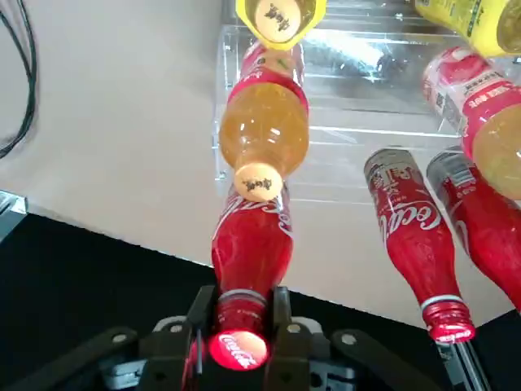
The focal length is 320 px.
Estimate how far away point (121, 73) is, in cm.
45.0
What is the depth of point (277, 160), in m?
0.193
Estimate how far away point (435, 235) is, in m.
0.236
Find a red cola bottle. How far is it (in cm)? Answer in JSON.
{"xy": [485, 219], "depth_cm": 25.4}
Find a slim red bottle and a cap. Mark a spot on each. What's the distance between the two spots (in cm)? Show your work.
Slim red bottle: pixel (417, 236), depth ≈ 23.9 cm
Cap: pixel (448, 318), depth ≈ 20.0 cm
Offset in the image plane ≈ 4.8 cm
Depth offset = 23.9 - 20.0 = 3.9 cm
Total distance = √(offset in the image plane² + depth offset²) = √(4.8² + 3.9²) = 6.2 cm
